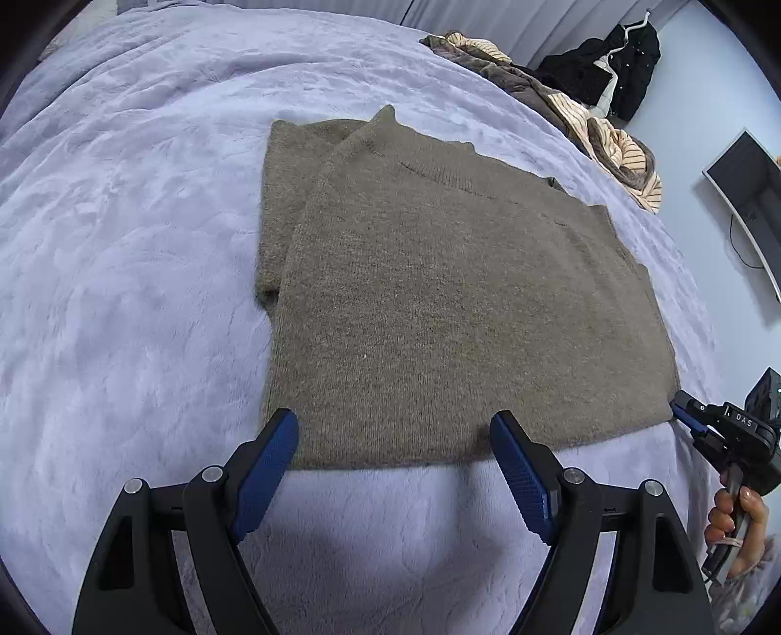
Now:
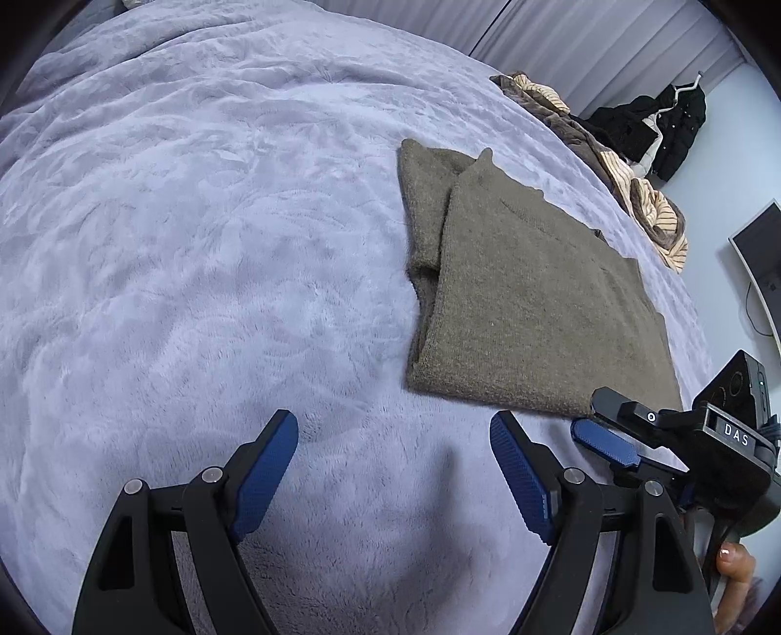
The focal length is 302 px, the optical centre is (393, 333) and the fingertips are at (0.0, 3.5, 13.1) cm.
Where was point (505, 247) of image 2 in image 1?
[397, 229]
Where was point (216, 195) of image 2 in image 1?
[67, 263]
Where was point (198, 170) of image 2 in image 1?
[58, 236]
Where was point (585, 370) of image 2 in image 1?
[535, 381]
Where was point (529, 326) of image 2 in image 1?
[435, 340]
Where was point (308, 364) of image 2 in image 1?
[137, 451]
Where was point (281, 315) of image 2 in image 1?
[112, 397]
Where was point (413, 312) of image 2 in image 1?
[265, 355]
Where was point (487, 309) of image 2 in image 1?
[357, 335]
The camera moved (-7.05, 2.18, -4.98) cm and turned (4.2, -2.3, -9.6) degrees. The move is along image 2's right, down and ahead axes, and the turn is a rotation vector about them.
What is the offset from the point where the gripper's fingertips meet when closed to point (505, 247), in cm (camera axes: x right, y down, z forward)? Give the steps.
Match in image 1: (397, 229)
Lens distortion: too large to triangulate
Depth ≈ 23.0 cm
Right of the camera ≈ 9.2 cm
Down from the camera ≈ -7.1 cm
Offset = (right, down, depth) - fingertips = (9.2, -7.1, 23.0) - (0.0, 3.5, 13.1) = (9.2, -10.6, 9.9) cm
Between the fingers? no
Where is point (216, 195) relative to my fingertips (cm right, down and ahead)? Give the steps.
Match in image 1: (67, 263)
Lens distortion: too large to triangulate
Depth ≈ 15.6 cm
Right of the camera ≈ -11.4 cm
Down from the camera ≈ -8.9 cm
Offset = (right, down, depth) - fingertips = (-11.4, -8.9, 15.6) - (0.0, 3.5, 13.1) = (-11.4, -12.4, 2.5) cm
Between the fingers? no
